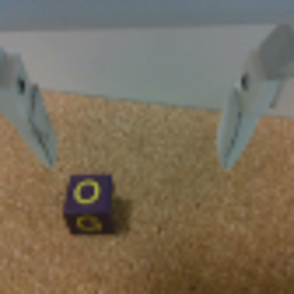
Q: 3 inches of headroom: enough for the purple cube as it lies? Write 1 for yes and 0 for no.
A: 1
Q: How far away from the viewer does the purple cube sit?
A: Approximately 11.1 inches
